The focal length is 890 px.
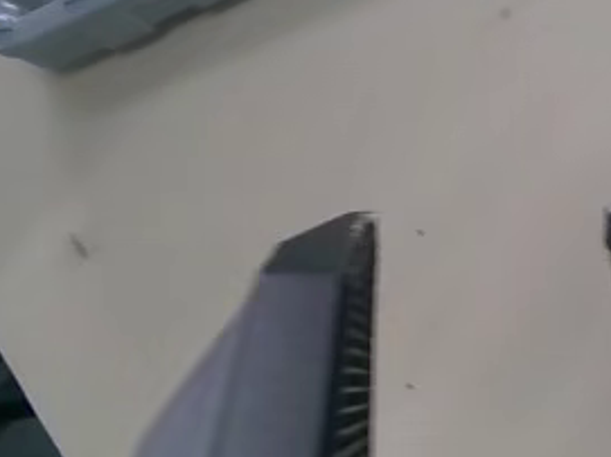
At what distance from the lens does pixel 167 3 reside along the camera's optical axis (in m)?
0.20

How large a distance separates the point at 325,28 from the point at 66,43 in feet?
0.20

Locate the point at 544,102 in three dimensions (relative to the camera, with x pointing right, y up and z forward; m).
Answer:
(0.047, 0.025, 0.172)

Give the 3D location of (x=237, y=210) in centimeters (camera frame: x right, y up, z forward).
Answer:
(-1.4, 0.4, 19.4)

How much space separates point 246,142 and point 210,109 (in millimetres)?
14

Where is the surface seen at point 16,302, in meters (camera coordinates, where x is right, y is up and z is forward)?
(-0.065, -0.016, 0.213)

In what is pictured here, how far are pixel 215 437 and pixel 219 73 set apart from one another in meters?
0.15

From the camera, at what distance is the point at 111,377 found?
0.20 m

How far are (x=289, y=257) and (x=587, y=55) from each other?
0.11 metres

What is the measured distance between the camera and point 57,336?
20.7 centimetres

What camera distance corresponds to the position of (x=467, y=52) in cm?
18.2

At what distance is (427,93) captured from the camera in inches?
7.20

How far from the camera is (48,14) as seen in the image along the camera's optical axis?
8.15 inches

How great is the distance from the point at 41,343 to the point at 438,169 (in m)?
0.10

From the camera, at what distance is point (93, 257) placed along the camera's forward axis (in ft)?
0.68

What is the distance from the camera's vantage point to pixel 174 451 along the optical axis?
2.58 inches

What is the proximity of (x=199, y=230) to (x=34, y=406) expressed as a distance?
5.4cm

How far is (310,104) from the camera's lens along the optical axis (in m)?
0.19
